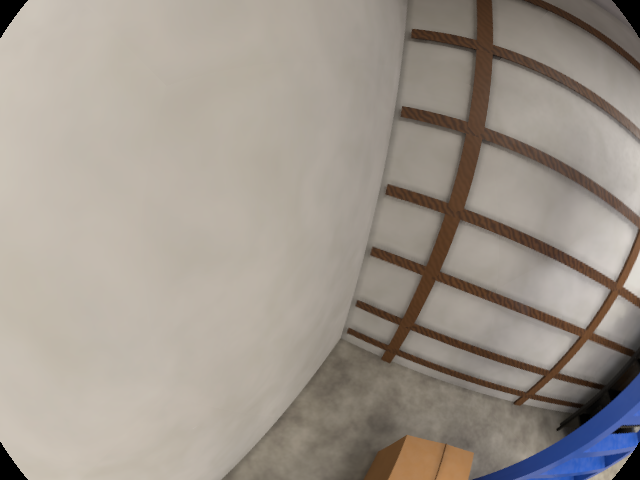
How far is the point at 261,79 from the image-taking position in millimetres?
355

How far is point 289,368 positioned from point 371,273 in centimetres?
91.9

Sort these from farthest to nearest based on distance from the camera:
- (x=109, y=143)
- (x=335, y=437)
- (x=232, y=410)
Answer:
1. (x=335, y=437)
2. (x=232, y=410)
3. (x=109, y=143)

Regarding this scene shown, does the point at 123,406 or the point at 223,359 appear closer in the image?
the point at 123,406

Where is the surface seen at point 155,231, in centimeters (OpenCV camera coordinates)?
(-25.7, -1.3, 29.2)

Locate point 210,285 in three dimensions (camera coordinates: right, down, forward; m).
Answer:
(-0.232, 0.096, 0.438)

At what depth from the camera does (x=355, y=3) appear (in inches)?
18.05

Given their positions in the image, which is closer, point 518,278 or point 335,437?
point 518,278

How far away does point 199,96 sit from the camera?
270 millimetres

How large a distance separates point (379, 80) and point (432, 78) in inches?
18.46

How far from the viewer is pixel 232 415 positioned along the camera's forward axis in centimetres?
68.3

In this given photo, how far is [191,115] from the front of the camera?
27.4cm

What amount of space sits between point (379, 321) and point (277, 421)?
3.770 feet

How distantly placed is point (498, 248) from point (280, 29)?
1.526 meters

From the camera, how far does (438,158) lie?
1162 millimetres

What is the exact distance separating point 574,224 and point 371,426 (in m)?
1.988

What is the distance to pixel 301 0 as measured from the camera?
1.024 feet

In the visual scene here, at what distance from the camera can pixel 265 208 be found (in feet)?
1.709

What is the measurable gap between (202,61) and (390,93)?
110.0cm

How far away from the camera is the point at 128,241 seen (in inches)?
9.93

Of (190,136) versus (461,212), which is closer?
(190,136)

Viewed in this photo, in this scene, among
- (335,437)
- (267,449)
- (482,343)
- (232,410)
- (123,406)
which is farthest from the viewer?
(482,343)

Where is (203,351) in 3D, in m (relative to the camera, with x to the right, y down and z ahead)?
(-0.288, 0.275, 0.466)
